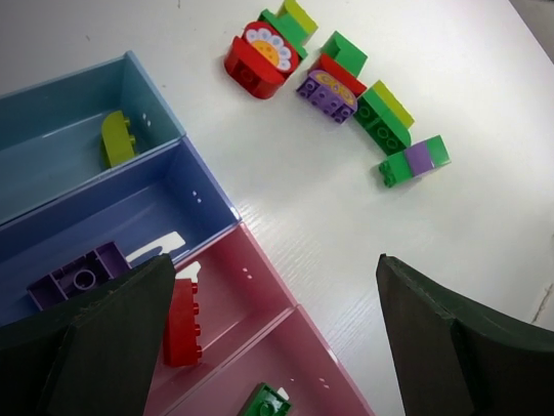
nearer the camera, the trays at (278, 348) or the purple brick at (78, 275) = The purple brick.
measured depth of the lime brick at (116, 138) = 31.5 centimeters.
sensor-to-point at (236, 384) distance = 32.9 centimeters.
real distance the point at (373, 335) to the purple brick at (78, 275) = 27.4 centimeters.
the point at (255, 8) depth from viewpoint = 44.9 centimeters.
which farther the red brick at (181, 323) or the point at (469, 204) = The point at (469, 204).
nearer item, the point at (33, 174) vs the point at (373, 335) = The point at (33, 174).
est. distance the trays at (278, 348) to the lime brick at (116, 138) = 21.9 centimeters.
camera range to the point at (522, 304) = 49.2 centimeters.
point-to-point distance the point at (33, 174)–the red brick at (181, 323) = 16.3 centimeters.
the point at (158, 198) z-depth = 34.7 centimeters.
